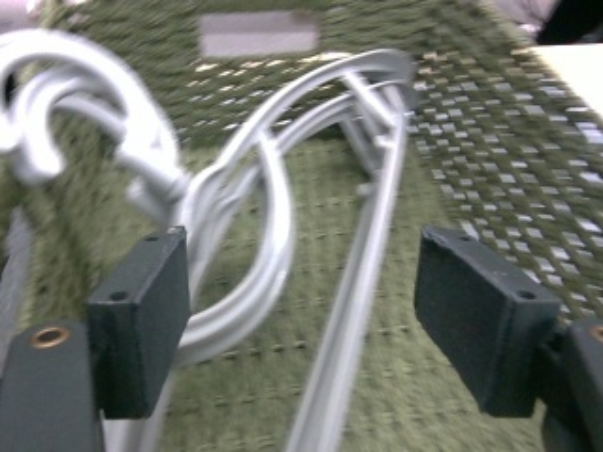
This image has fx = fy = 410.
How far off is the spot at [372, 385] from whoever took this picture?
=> 8.7 inches.
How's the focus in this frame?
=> It's soft overall, with noticeable blur on much of the scene.
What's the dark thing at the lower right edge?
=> a gripper finger
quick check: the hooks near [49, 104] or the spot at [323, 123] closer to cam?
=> The hooks near [49, 104].
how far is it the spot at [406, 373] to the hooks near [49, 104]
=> 8.4 inches.
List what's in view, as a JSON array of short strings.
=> ["white plastic hangers", "green woven fabric", "dark gripper fingers"]
